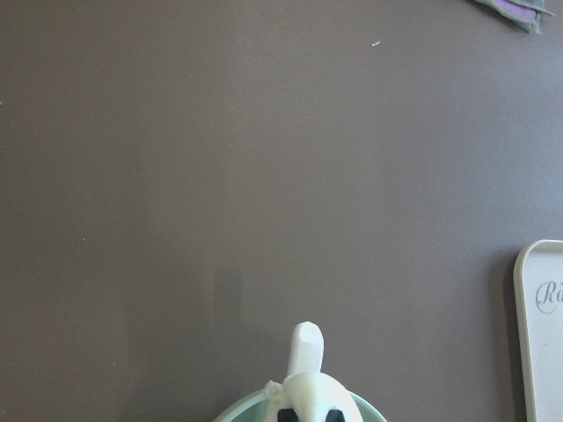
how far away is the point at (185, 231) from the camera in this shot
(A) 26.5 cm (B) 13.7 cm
A
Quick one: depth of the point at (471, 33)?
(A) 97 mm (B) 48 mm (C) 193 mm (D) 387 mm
D
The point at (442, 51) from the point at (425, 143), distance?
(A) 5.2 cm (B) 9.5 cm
B
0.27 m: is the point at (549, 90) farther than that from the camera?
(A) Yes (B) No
A
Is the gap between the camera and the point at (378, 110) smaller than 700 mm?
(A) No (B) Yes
B
